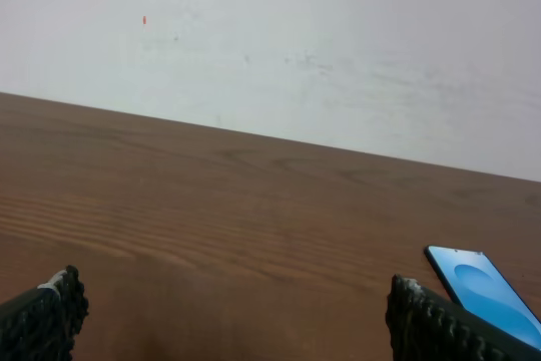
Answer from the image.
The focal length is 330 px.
1. Distance from the end of the fingers to the phone @ <478, 287>, please. Report lengths in inches. Just the number.
14.2
